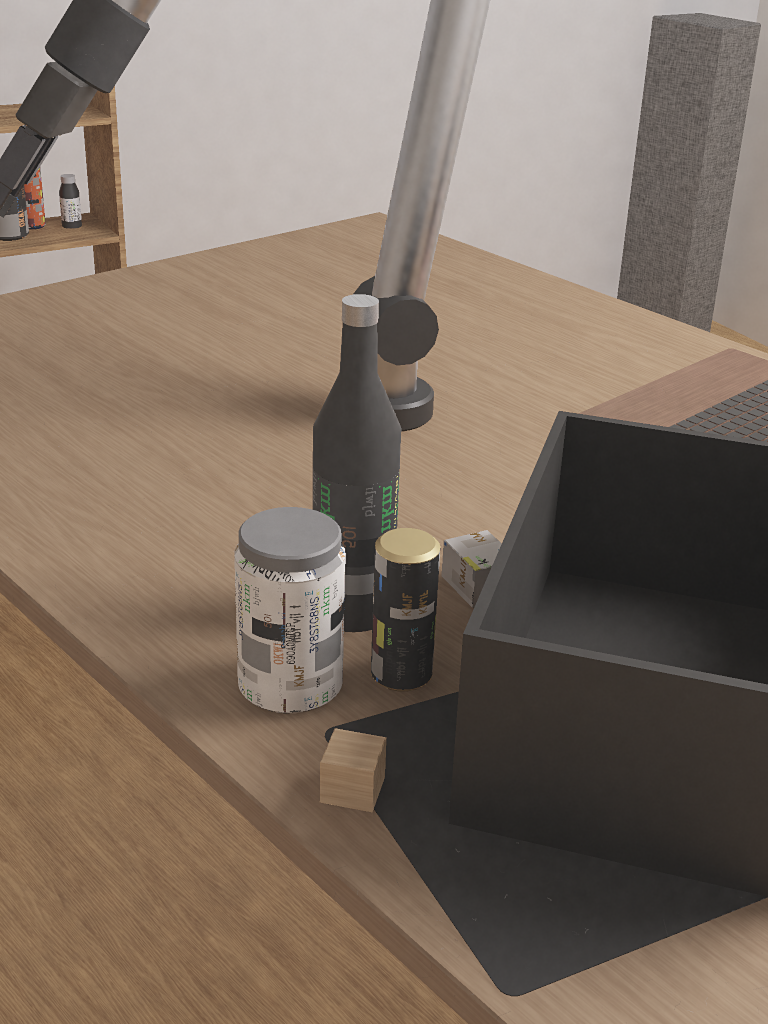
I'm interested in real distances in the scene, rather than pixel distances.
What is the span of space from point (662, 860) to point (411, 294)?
2.507 ft

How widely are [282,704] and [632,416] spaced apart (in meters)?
0.696

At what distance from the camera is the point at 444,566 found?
1246 mm

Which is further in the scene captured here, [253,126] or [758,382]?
[253,126]

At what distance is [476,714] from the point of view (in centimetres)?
90.2

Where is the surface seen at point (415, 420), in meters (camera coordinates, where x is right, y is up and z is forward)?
(0.037, 0.108, 1.532)

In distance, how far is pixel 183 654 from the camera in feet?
3.712

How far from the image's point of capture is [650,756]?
876mm

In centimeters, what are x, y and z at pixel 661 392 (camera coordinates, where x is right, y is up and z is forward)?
(35.0, 15.1, 163.1)

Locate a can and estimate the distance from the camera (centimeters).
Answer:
[404,608], 104.9 centimeters

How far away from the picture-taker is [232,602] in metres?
1.205

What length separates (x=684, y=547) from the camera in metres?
1.211

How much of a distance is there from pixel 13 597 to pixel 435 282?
98.3 centimetres

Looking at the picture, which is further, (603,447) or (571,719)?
(603,447)

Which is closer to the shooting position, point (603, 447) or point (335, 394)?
point (335, 394)

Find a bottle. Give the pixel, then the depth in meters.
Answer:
(358, 457), 1.083 meters

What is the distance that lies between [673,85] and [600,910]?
11.312ft

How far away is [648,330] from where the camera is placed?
185.2 cm

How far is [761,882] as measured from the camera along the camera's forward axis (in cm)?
89.9
